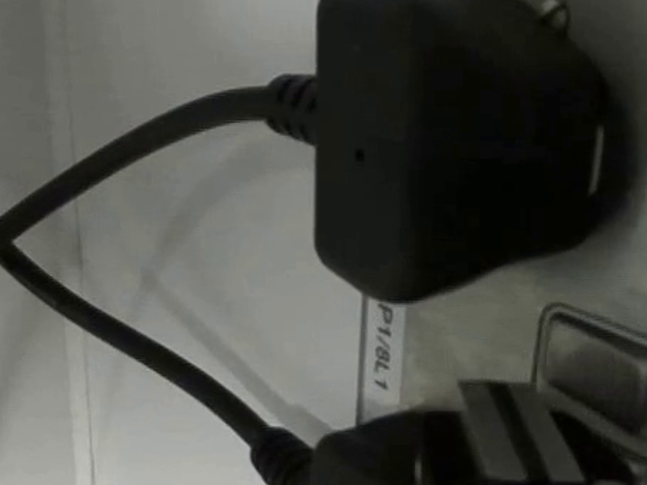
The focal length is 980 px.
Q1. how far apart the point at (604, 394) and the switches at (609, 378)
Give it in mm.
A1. 3 mm

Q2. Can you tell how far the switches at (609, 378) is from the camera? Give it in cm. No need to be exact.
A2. 15 cm

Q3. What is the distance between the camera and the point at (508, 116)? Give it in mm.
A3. 142 mm

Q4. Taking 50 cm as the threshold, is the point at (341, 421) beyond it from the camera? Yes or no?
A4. no

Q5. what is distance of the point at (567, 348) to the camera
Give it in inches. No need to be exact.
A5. 6 in

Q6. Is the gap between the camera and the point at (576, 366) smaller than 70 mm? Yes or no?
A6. no

